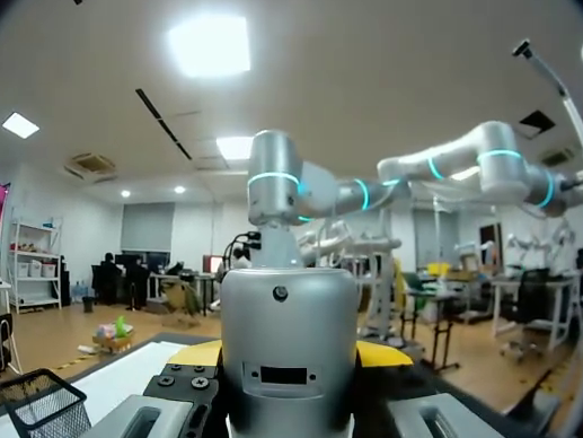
Give me the direct distance from point (210, 112) to point (208, 139). Give it in centimetres. Format: JSON
Answer: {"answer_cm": 62}
Need depth of point (220, 172) from the camera. Give it in centimetres. Format: JSON
Answer: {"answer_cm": 392}
Could you estimate how far point (210, 112) is from the camera (centimetres)? Format: JSON
Answer: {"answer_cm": 239}
Work out how far point (460, 164) is from point (461, 77). Give it in centimetres. Format: JSON
Answer: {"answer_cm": 193}
depth of point (309, 410)
Give it in centimetres. Format: JSON
Answer: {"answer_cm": 6}
Which one is closer to the lens, point (461, 77) or point (460, 164), in this image? Format: JSON
Answer: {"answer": "point (460, 164)"}
Find the distance between point (471, 165) and the camera. Give it in centimetres. Format: JSON
Answer: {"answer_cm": 48}
